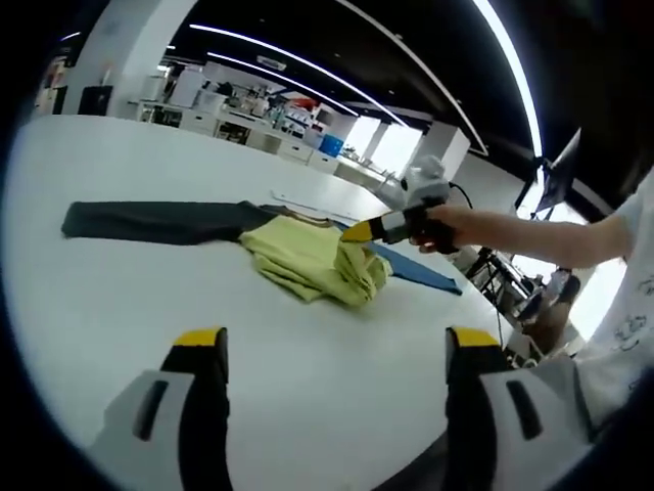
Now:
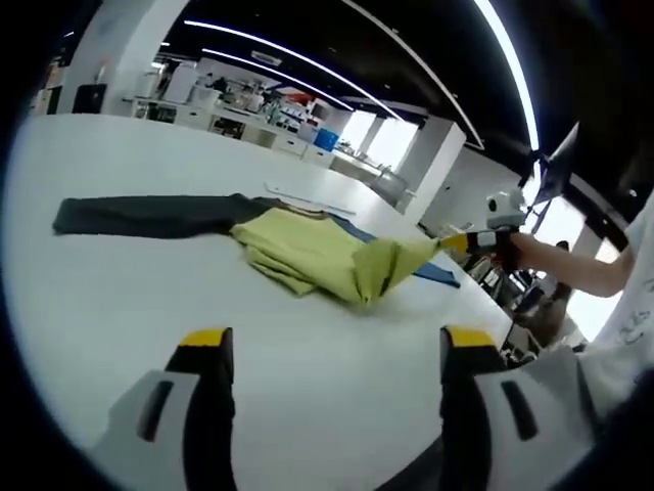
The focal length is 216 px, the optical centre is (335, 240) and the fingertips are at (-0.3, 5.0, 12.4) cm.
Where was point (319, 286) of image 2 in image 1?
[326, 293]
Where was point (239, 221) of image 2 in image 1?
[247, 229]
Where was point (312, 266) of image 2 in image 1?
[317, 272]
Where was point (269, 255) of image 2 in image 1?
[276, 262]
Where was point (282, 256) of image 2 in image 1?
[289, 263]
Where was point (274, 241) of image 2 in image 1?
[281, 249]
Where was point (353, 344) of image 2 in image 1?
[355, 348]
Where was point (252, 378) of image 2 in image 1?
[253, 383]
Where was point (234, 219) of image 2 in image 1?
[242, 227]
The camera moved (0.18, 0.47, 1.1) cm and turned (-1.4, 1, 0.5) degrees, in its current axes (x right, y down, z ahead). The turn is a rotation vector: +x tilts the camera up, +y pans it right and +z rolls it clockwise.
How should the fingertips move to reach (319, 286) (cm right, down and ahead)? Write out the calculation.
Match in image 1: (326, 293)
Lens distortion: small
Without the rotation = (326, 293) rotated by (1.4, -1, -0.5) degrees = (323, 288)
Disparity in x = 323 - 319 = 4 px, too small to triangulate
Depth ≈ 29.9 cm
Right of the camera ≈ -2.3 cm
Down from the camera ≈ 6.5 cm
Offset = (right, down, depth) - fingertips = (-2.3, 6.5, 29.9) - (-0.3, 5.0, 12.4) = (-2.0, 1.5, 17.5) cm
Between the fingers? no
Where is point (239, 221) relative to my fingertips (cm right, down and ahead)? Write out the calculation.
Match in image 1: (247, 229)
Lens distortion: small
Without the rotation = (247, 229) rotated by (1.4, -1, -0.5) degrees = (242, 224)
Disparity in x = 242 - 239 = 3 px, too small to triangulate
Depth ≈ 32.6 cm
Right of the camera ≈ -15.6 cm
Down from the camera ≈ -3.1 cm
Offset = (right, down, depth) - fingertips = (-15.6, -3.1, 32.6) - (-0.3, 5.0, 12.4) = (-15.3, -8.1, 20.2) cm
Between the fingers? no
